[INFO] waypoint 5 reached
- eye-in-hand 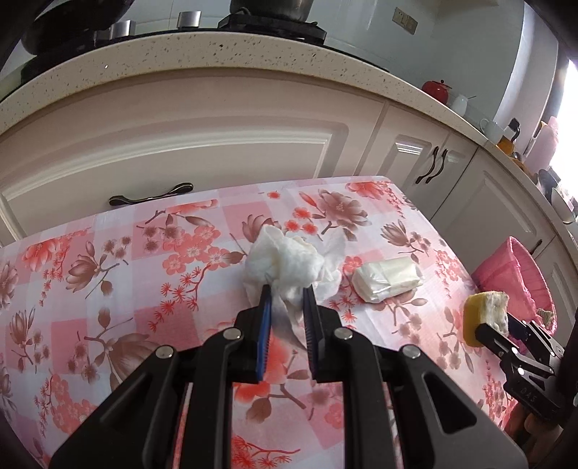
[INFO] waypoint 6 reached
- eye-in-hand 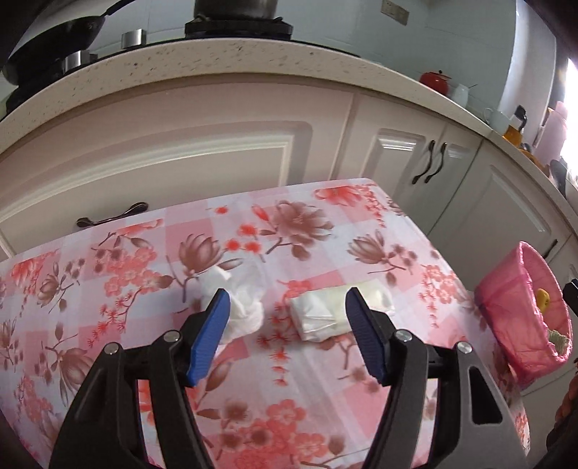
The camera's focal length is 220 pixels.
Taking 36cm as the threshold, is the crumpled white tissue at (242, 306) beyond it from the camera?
no

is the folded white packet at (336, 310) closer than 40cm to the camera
yes

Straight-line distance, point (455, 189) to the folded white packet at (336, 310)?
77.2cm

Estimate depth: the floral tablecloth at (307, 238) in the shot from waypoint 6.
25.9cm

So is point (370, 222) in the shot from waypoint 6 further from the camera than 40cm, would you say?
no

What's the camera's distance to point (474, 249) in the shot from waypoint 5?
65.5cm

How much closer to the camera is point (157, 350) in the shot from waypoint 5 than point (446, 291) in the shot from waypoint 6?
16.5cm

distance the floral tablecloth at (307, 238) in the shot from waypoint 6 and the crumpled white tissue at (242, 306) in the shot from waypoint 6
12.9cm

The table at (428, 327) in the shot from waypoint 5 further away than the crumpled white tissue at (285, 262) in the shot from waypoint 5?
yes

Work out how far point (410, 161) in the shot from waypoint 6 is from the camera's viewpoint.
42.9cm

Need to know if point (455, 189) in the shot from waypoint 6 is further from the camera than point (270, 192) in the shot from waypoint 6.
yes

